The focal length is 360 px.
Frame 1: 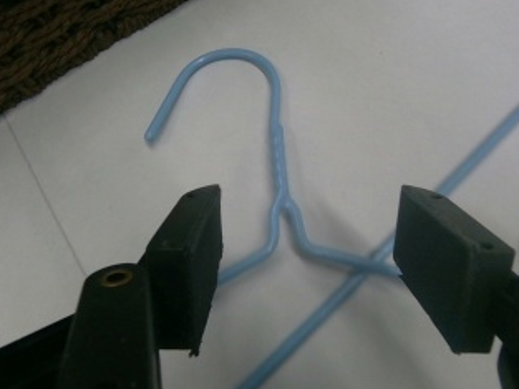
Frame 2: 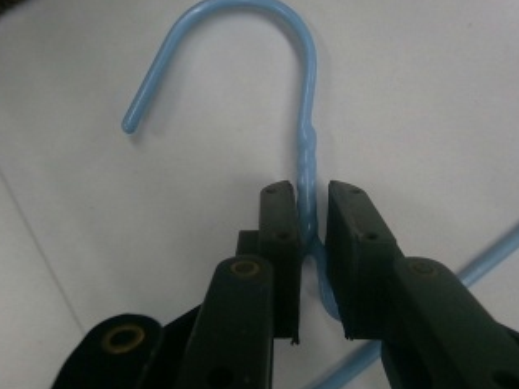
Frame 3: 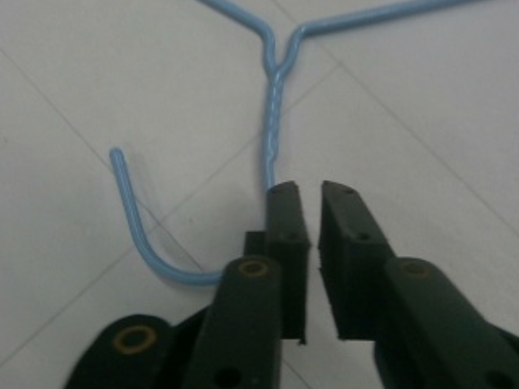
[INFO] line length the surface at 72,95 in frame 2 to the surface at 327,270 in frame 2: 99 millimeters
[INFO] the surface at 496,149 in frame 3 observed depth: 135 millimeters
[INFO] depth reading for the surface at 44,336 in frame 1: 64 millimeters
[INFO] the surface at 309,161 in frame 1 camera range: 148 millimeters
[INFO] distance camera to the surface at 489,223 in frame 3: 130 millimeters
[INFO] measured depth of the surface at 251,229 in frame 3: 130 millimeters
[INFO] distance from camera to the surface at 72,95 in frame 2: 121 millimeters
